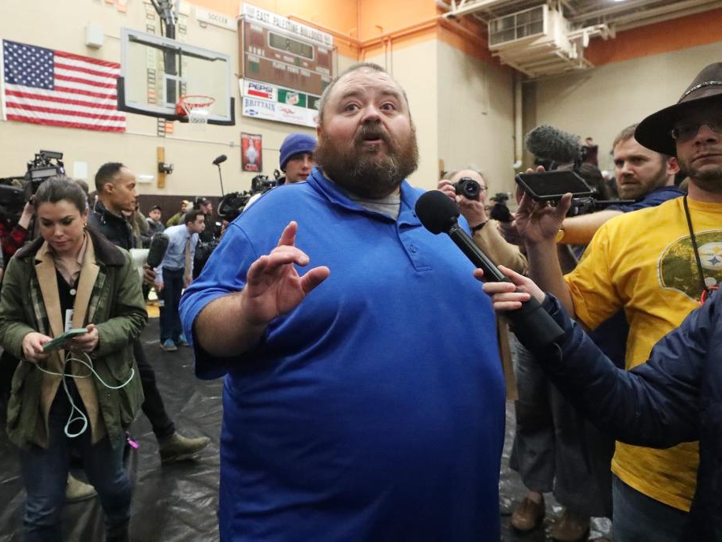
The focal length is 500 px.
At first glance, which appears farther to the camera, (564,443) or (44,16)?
(44,16)

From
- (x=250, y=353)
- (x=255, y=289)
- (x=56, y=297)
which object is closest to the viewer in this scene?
(x=255, y=289)

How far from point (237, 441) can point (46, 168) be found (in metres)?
2.25

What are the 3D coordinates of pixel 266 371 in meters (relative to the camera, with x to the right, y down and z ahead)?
(-0.20, 0.21, 1.04)

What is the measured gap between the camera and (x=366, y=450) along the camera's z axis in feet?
3.24

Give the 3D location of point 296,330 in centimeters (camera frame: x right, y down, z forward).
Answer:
(-13, 12, 100)

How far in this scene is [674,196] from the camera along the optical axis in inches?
62.2

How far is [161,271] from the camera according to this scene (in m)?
4.91

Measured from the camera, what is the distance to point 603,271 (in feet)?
4.48

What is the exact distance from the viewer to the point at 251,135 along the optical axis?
9.12 meters

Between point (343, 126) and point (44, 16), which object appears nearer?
point (343, 126)

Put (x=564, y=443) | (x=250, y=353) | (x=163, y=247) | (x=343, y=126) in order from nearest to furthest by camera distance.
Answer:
(x=250, y=353), (x=343, y=126), (x=564, y=443), (x=163, y=247)

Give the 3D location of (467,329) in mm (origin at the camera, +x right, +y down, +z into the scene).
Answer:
(237, 131, 1119)

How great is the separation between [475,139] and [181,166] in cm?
596

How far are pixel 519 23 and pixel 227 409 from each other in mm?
10062

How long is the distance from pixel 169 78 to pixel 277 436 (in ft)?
22.6

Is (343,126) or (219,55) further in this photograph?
(219,55)

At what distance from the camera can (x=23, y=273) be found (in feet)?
5.74

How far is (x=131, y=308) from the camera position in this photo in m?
1.91

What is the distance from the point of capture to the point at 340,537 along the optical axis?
3.20ft

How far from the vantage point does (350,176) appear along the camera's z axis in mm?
1219

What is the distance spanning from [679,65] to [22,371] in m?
11.3

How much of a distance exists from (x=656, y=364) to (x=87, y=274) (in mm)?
1779
